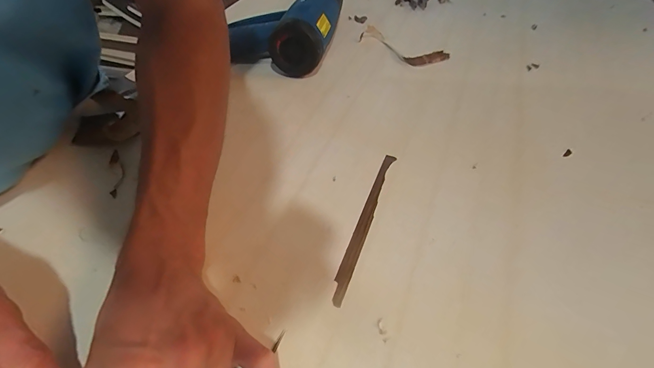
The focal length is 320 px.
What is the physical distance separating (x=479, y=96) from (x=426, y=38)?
24.8 centimetres

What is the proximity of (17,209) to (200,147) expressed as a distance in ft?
0.714

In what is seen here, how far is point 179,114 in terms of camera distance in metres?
0.249

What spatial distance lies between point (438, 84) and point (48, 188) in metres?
0.463

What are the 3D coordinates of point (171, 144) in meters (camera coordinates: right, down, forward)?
(-0.116, -0.029, 0.243)

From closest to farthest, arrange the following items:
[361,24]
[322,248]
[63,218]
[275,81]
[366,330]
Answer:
1. [366,330]
2. [322,248]
3. [63,218]
4. [275,81]
5. [361,24]

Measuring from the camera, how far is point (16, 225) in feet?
1.000

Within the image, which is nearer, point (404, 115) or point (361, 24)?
point (404, 115)

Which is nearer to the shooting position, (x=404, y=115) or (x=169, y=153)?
(x=169, y=153)

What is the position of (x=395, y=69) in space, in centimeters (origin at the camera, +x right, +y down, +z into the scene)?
(9.8, -16.4, 46.1)

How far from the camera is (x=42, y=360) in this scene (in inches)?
7.77

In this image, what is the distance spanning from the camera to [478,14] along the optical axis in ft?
1.885

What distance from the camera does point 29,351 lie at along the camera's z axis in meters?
0.195

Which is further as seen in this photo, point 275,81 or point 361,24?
point 361,24

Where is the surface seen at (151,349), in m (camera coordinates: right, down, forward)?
(-0.093, 0.088, 0.173)

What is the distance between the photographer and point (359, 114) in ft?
1.304

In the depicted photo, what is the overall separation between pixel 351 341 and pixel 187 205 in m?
0.154

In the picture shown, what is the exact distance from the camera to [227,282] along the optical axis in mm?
256

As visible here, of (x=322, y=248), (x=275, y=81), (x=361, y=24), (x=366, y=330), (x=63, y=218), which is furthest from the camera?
(x=361, y=24)

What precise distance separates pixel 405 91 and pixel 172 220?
0.319m

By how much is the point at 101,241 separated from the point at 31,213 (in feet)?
0.304

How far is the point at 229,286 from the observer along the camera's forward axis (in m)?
0.254

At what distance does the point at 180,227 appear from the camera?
0.767 ft
